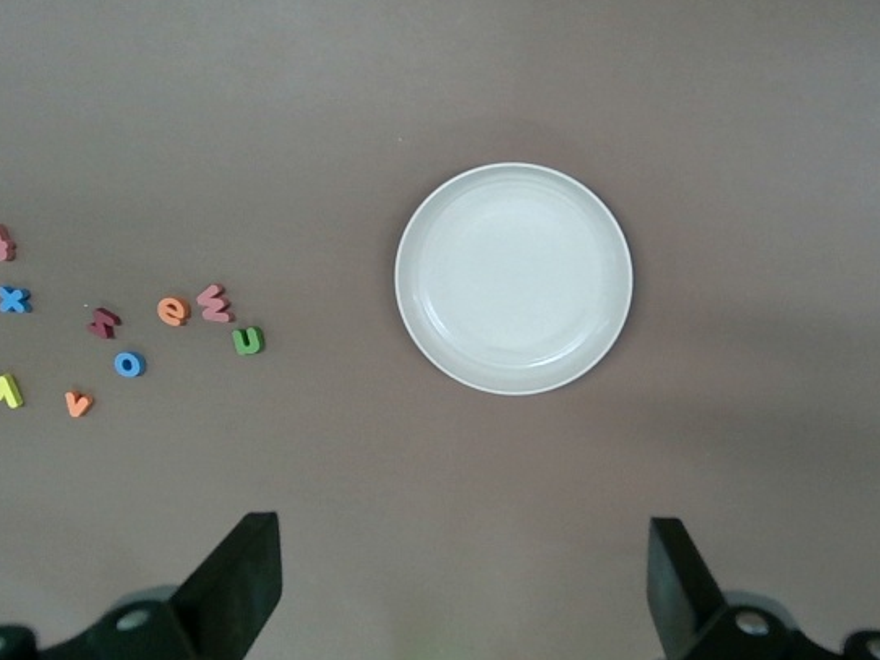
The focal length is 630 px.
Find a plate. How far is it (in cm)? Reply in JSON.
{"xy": [512, 260], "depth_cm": 54.1}
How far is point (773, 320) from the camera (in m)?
0.54
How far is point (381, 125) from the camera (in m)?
0.53
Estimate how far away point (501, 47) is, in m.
0.50
